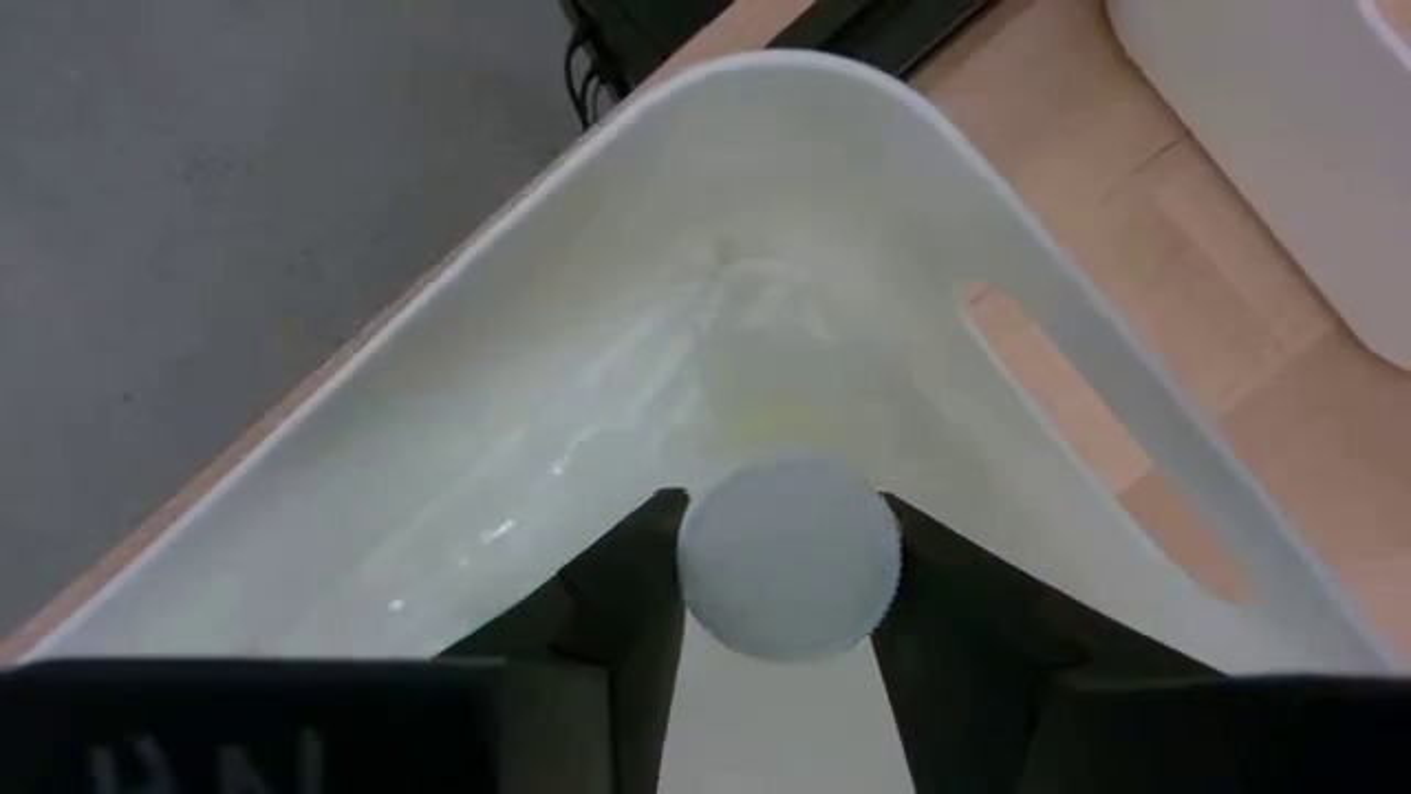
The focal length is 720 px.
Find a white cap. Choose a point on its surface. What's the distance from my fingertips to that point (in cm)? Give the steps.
Where the fingertips would meet: at (778, 529), depth ~ 11.0 cm
White cap: at (788, 559), depth ~ 8.2 cm
Ahead = object depth - fingertip depth = 8.2 - 11.0 = -2.8 cm
Right of the fingertips ~ -0.1 cm
Down from the fingertips ~ -0.1 cm
Straight-line distance = sqrt(ahead**2 + right**2 + down**2) = sqrt((-2.8)**2 + (-0.1)**2 + (-0.1)**2) = 2.8 cm
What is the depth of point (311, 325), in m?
0.90
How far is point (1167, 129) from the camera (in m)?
0.15
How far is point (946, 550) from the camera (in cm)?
8.3
